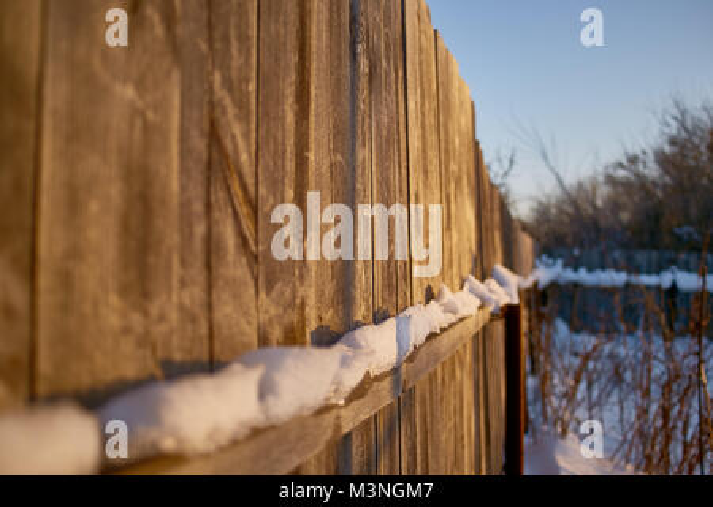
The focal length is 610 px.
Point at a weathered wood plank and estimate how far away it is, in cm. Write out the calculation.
Position in the image: (325, 420)
Opposite edges: (119, 471), (487, 322)
Span in the image = sqrt((487 - 119)^2 + (471 - 322)^2) = 397 px
True span ≈ 105.0 cm
Distance = focal length * true span / span in the image = 610 * 105.0 / 397 = 161.3 cm
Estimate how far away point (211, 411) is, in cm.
137.5
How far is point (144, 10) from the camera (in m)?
1.385
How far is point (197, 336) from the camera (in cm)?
145.1
